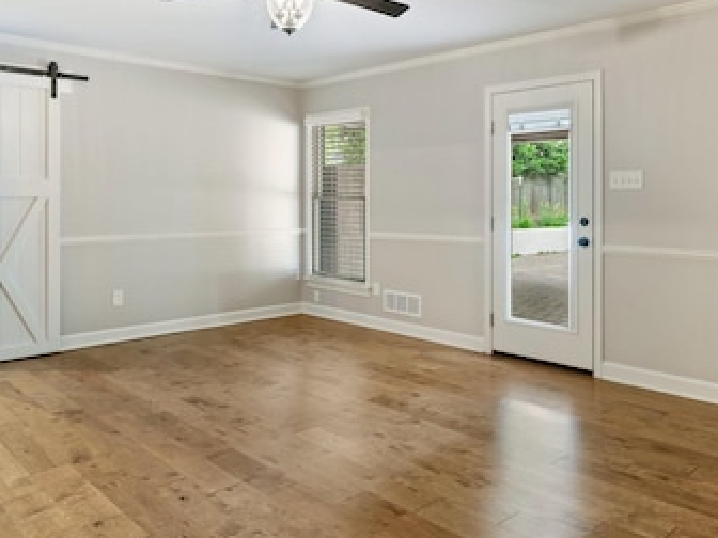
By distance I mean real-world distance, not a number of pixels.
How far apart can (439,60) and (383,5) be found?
8.13 feet

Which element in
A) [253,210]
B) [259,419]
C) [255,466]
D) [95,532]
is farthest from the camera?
[253,210]

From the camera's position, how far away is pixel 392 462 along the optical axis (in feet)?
10.4

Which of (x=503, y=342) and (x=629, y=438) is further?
(x=503, y=342)

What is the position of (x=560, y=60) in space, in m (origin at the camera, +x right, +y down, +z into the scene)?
(1.54, -1.60, 4.65)

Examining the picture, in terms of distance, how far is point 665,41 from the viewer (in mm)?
4110

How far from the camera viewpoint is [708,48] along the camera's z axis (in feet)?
12.9

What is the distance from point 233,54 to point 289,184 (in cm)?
177

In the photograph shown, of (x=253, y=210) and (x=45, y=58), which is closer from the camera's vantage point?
(x=45, y=58)

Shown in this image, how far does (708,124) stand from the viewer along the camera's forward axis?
399cm

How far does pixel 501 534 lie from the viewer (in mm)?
2544

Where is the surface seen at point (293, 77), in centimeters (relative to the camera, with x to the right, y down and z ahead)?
(-70, -206, 644)

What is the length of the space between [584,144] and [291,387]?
2.75 meters

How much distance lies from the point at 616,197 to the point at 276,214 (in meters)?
3.51

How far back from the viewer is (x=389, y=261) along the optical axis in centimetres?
606

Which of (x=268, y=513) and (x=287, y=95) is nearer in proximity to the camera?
(x=268, y=513)

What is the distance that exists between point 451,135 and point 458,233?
871 mm

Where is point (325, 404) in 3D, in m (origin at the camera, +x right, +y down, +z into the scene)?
(-0.22, 0.84, 4.02)

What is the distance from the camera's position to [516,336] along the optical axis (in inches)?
202

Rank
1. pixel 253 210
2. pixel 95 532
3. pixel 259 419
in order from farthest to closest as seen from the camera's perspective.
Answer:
pixel 253 210 → pixel 259 419 → pixel 95 532

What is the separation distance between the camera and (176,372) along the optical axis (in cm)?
466

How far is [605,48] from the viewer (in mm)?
4395

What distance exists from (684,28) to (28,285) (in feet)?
17.1
